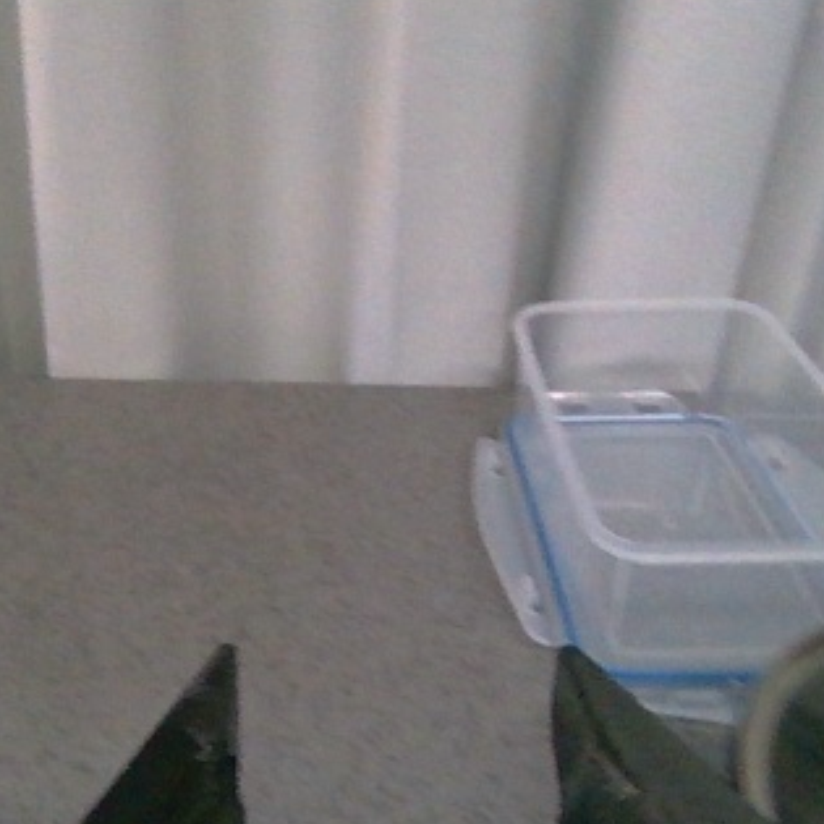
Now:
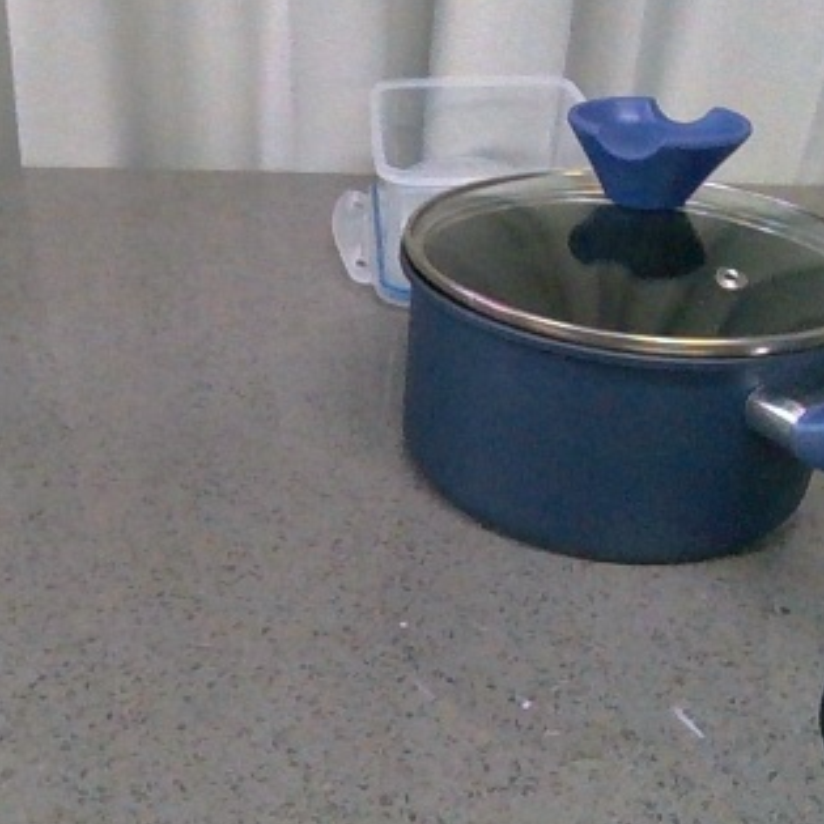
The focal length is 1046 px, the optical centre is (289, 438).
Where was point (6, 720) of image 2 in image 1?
out of view
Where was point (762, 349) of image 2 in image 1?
out of view
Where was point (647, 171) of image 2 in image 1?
out of view
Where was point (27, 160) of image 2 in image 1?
[58, 370]
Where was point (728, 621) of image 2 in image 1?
out of view
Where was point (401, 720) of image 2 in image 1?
out of view
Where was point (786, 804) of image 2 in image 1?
out of view
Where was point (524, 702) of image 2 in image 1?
out of view
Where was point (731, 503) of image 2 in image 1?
out of view
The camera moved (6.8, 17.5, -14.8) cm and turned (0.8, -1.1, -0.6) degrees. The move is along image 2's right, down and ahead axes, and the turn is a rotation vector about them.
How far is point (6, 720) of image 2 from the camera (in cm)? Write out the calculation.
Same point in image 1: out of view, so can't triangulate
Depth ≈ 30.1 cm
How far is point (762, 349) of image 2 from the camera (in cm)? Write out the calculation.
Same point in image 1: out of view, so can't triangulate
Depth ≈ 31.2 cm
